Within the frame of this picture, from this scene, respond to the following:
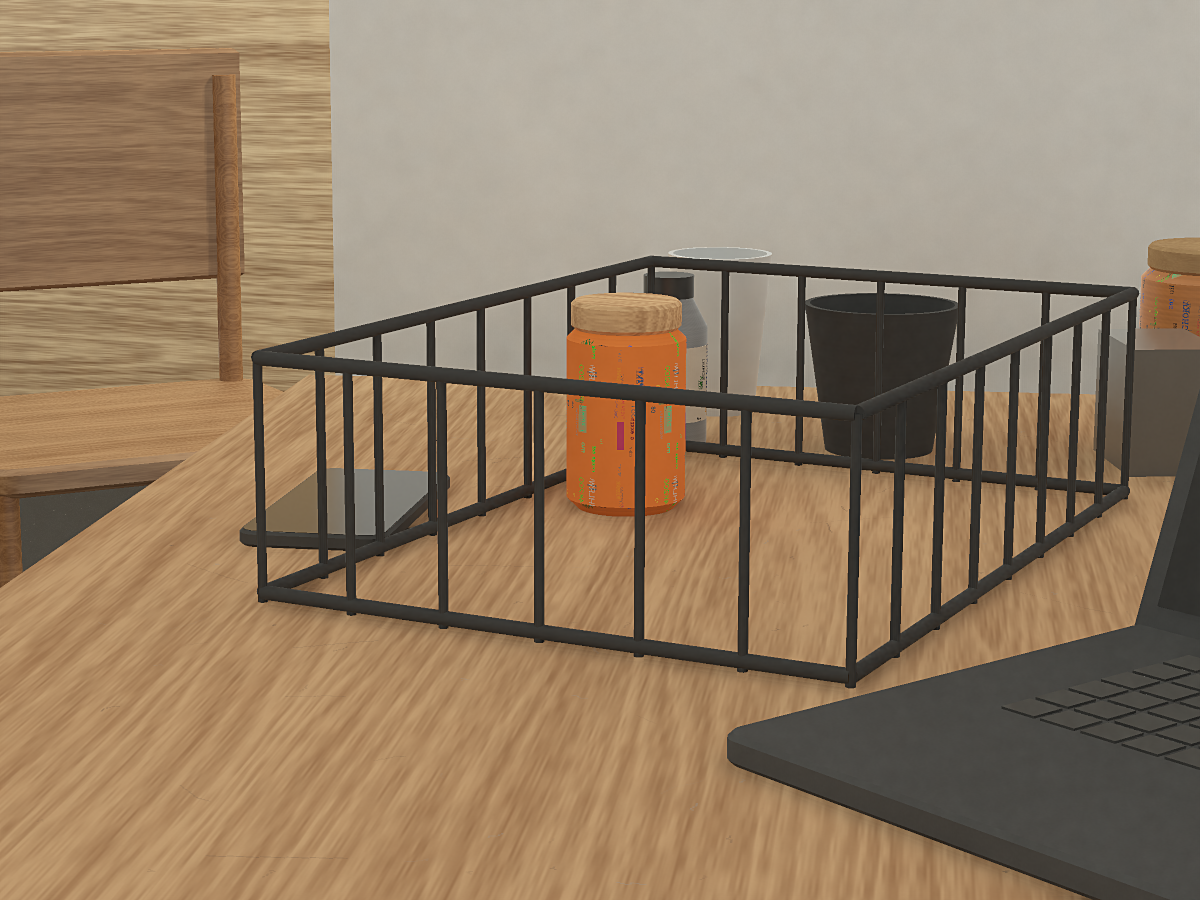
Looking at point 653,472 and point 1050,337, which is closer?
point 1050,337

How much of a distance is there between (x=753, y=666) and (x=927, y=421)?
0.464 meters

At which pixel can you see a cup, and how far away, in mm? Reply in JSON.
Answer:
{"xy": [902, 363], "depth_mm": 1434}

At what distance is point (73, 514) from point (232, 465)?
3.004 metres

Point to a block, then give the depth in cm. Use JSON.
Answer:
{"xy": [1152, 399], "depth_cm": 140.0}

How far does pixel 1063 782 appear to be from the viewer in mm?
856

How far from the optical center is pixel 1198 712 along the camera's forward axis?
36.68 inches

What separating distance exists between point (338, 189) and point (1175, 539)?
925 mm

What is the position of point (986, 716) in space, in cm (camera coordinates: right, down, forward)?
(14.3, 9.9, 92.9)

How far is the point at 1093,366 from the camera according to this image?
5.884 ft

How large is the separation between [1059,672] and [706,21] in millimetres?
892

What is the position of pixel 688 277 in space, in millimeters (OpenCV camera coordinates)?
(52, -101, 1475)

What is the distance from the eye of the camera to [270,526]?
124.5cm

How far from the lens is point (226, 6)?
471.2 cm

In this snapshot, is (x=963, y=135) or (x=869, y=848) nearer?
(x=869, y=848)

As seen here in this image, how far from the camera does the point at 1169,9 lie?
173.9 cm

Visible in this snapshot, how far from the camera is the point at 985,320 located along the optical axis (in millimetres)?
1797

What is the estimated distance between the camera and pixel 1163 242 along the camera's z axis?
4.950 ft

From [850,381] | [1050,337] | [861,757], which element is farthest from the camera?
[850,381]
